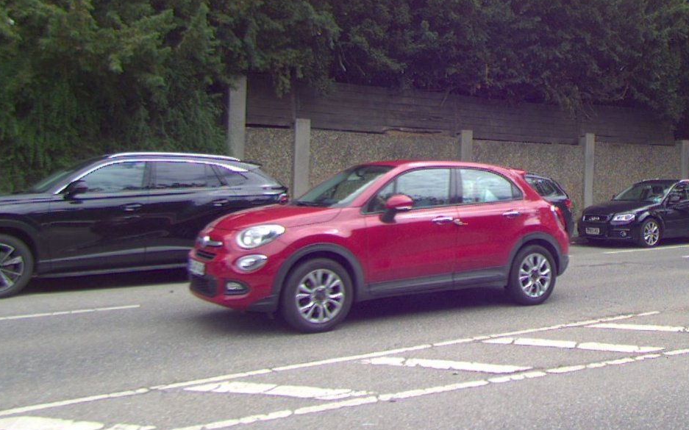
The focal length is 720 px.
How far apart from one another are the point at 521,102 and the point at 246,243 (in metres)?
9.90

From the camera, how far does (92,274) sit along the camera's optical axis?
1057 cm

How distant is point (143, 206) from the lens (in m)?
9.78

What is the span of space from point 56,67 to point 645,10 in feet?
43.2

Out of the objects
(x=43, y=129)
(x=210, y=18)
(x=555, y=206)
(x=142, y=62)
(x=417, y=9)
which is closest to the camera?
(x=555, y=206)

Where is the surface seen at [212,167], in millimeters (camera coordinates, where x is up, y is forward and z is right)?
(627, 10381, -1740)

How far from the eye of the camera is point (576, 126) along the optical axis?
18707 mm

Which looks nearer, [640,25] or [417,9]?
[417,9]

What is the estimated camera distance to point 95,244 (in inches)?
382

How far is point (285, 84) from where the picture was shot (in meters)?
15.2

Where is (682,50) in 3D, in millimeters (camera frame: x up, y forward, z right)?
(4455, 18946, 9528)

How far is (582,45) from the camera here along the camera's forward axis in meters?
17.6

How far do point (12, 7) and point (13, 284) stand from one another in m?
4.50

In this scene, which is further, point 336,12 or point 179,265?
point 336,12

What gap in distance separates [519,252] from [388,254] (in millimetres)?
1613

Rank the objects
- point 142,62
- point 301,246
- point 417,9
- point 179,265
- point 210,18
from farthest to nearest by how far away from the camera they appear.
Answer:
point 417,9, point 210,18, point 142,62, point 179,265, point 301,246

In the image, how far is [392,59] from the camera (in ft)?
50.3

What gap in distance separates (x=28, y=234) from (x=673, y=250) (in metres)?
10.0

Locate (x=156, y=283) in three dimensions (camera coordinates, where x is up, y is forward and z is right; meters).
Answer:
(-0.79, 9.63, -2.22)

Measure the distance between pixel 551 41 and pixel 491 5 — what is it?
2029mm

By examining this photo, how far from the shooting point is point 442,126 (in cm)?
1678

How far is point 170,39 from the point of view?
1383cm

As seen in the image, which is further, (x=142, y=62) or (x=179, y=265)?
(x=142, y=62)
